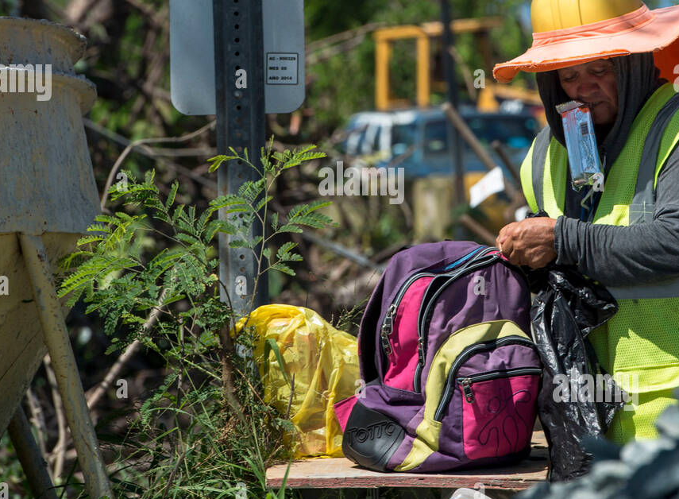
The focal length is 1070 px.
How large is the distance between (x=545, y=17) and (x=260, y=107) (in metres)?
0.99

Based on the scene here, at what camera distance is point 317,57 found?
7.64 m

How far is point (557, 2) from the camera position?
2.61 meters

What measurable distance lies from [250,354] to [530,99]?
48.1 feet

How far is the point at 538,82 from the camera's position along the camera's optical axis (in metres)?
2.75

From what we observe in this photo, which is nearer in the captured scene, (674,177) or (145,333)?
(674,177)

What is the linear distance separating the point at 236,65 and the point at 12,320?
99 cm

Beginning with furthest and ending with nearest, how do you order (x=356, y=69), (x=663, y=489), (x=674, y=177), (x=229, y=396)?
(x=356, y=69)
(x=229, y=396)
(x=674, y=177)
(x=663, y=489)

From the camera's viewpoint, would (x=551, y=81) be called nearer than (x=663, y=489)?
No

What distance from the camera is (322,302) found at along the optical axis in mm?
6311

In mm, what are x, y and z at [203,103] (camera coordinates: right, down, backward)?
(-413, -444, -3248)

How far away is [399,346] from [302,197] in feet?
12.6

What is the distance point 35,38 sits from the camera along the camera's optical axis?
2.89 meters

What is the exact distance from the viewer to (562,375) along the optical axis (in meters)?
2.52

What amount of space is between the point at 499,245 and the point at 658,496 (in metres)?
1.09

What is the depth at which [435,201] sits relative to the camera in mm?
9118

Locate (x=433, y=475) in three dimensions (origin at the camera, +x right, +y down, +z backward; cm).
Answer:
(23, 55, -261)

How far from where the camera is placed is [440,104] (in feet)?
50.3

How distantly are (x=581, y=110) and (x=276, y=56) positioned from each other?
1079 millimetres

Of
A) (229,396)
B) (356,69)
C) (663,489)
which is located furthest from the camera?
(356,69)

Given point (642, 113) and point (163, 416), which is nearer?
point (642, 113)

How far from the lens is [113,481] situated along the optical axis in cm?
314

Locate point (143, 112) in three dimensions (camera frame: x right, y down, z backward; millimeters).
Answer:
(-1241, -867, -6760)
